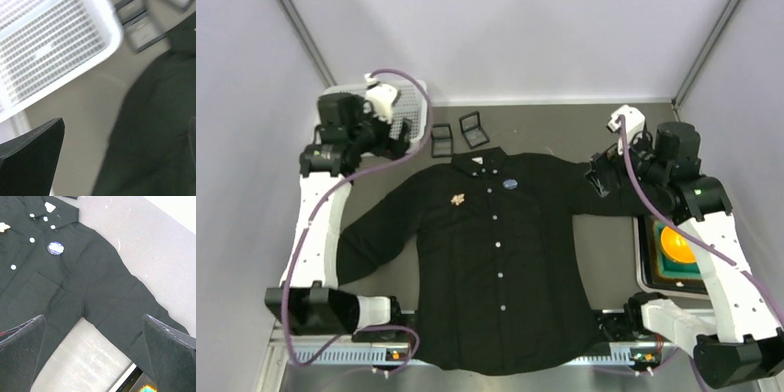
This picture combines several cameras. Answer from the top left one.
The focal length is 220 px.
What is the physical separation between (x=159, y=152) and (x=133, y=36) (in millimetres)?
244

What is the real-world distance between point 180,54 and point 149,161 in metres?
0.220

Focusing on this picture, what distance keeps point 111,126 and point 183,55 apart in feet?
0.663

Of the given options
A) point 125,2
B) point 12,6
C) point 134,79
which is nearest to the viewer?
point 125,2

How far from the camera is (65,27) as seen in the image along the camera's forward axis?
0.503 m

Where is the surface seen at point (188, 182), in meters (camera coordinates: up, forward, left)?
(-0.155, 0.377, -0.165)

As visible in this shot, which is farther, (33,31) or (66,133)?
(33,31)

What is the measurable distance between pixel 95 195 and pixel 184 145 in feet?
0.664

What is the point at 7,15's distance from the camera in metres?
0.521

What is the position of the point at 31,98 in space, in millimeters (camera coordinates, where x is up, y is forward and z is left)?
(0, 381, 113)

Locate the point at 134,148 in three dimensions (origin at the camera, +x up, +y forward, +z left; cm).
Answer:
(-10.0, 42.1, -7.3)

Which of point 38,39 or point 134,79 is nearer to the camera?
point 134,79

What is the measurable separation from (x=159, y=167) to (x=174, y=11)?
1.039 feet

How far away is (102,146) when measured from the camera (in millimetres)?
443

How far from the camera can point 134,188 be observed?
0.411 m

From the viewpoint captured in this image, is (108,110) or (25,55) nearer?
(108,110)

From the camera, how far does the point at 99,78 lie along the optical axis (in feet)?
1.514

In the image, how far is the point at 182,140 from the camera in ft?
1.293

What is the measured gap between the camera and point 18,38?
54.1cm

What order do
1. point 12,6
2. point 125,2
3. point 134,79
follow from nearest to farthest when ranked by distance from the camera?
1. point 125,2
2. point 134,79
3. point 12,6

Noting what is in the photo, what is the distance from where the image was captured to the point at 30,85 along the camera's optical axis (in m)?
0.511

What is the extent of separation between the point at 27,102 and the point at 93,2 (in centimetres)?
21.0

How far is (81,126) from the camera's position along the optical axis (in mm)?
461
